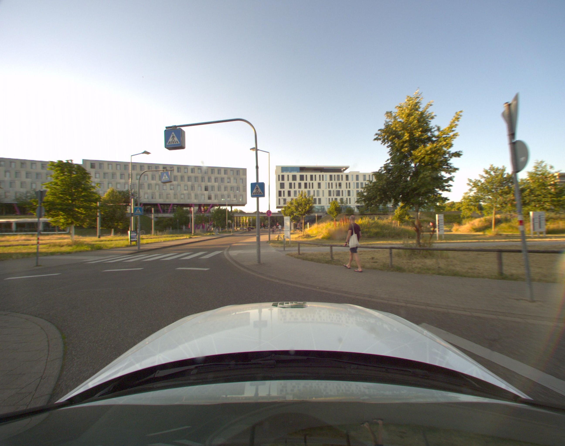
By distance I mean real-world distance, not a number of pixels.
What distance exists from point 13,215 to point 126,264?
3863 inches

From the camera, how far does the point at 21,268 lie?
10122 millimetres

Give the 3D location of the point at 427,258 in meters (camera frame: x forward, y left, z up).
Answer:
(7.86, -5.24, -1.36)

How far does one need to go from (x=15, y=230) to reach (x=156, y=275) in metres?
84.9

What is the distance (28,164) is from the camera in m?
78.9

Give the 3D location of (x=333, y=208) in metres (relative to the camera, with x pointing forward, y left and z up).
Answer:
(38.21, -8.51, 2.30)

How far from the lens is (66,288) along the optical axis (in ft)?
20.0

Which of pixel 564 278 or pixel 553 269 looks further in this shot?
pixel 553 269

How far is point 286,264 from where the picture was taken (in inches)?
331

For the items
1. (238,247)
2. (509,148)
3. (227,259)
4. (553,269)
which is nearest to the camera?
(509,148)

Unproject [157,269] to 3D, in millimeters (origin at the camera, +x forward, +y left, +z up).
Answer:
(8553, 5232, -1892)

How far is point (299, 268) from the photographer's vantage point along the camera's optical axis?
7.72 m

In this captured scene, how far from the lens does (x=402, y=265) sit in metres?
7.20

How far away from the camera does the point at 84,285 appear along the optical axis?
20.7ft

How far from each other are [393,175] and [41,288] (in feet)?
41.7

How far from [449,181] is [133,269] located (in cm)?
1284

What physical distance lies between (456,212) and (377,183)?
286 feet

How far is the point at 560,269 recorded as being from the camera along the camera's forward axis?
6.31 metres

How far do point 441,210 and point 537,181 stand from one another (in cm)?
5235

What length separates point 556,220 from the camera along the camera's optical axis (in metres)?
25.0

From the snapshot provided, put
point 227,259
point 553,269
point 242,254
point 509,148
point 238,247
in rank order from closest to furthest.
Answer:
point 509,148
point 553,269
point 227,259
point 242,254
point 238,247

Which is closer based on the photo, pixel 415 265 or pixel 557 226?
pixel 415 265

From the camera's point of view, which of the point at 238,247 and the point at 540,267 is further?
the point at 238,247
